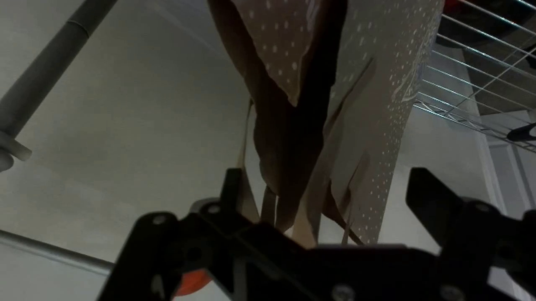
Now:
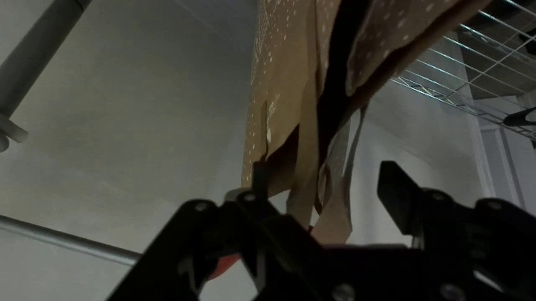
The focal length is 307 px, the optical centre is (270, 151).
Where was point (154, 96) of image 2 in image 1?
[157, 114]
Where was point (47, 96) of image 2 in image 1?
[54, 115]
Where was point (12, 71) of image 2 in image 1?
[18, 93]
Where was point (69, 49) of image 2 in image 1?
[77, 71]
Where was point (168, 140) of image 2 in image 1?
[170, 157]
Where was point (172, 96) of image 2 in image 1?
[175, 114]
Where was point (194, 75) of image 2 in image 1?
[197, 94]
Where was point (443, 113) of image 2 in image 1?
[450, 130]
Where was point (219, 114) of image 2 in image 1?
[221, 131]
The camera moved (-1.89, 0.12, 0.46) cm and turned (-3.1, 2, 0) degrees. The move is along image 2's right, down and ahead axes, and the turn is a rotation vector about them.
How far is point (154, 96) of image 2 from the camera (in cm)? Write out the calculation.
Same point in image 1: (157, 114)
Lens distortion: small
Corrected for the turn = (157, 114) rotated by (3.1, -2, 0) degrees = (144, 96)
Parallax in x = 144 - 154 = -10 px
Pixels from centre = 144 - 270 = -126 px
Depth = (focal length * move right - pixels from centre * move ahead) / parallax = (307 * (-1.89) - (-126) * 0.46) / (-10) = (-580.23 - (-57.96)) / (-10) = -522.27 / (-10) = 52.2 cm
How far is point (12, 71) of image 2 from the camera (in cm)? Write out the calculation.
Same point in image 1: (18, 93)
Lens distortion: small
Corrected for the turn = (18, 93) rotated by (3.1, -2, 0) degrees = (-4, 74)
Parallax in x = -4 - 12 = -16 px
Pixels from centre = -4 - 270 = -274 px
Depth = (focal length * move right - pixels from centre * move ahead) / parallax = (307 * (-1.89) - (-274) * 0.46) / (-16) = (-580.23 - (-126.04)) / (-16) = -454.19 / (-16) = 28.4 cm
